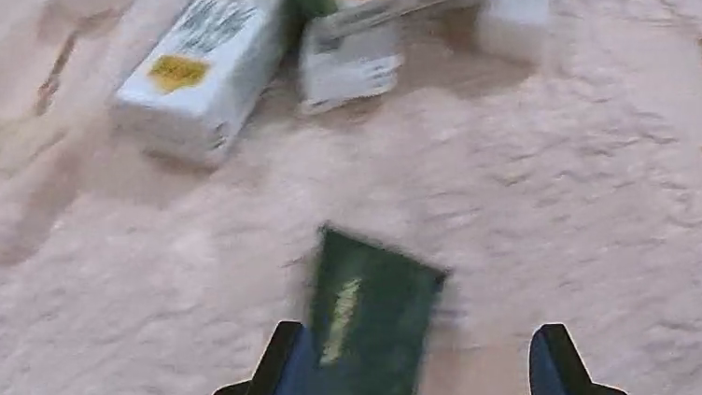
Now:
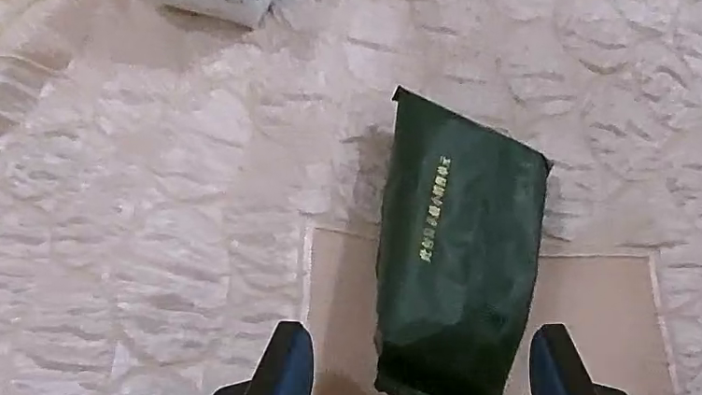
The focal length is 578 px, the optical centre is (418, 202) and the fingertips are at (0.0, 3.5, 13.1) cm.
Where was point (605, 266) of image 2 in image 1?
[493, 355]
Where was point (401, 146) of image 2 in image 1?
[324, 270]
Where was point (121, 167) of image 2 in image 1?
[118, 288]
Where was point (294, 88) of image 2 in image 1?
[246, 221]
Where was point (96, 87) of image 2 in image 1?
[96, 221]
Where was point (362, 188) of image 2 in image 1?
[299, 301]
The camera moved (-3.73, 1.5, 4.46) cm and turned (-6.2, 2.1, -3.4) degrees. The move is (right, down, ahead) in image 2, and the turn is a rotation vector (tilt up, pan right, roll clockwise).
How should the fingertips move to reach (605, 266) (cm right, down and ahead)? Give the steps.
Match in image 1: (493, 355)
Lens distortion: small
With the camera's turn undone = (493, 355) rotated by (6.2, -2.1, 3.4) degrees = (463, 293)
Disparity in x = 463 - 605 = -142 px
Pixels from centre = 463 - 418 = 45 px
Depth = (focal length * move right - pixels from centre * move ahead) / disparity = (578 * (-3.73) - 45 * 4.46) / (-142) = (-2155.94 - 200.7) / (-142) = -2356.64 / (-142) = 16.6 cm
Right of the camera: about 5.6 cm
Down from the camera: about 1.9 cm
Offset = (right, down, depth) - fingertips = (5.6, 1.9, 16.6) - (0.0, 3.5, 13.1) = (5.6, -1.6, 3.5) cm
If I closed now, would that point be between the fingertips? no
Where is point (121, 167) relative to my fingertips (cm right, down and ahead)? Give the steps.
Match in image 1: (118, 288)
Lens distortion: too large to triangulate
Depth by eye: about 15.8 cm
Right of the camera: about -9.0 cm
Down from the camera: about -1.1 cm
Offset = (right, down, depth) - fingertips = (-9.0, -1.1, 15.8) - (0.0, 3.5, 13.1) = (-9.0, -4.6, 2.7) cm
If I closed now, would that point be between the fingertips? no
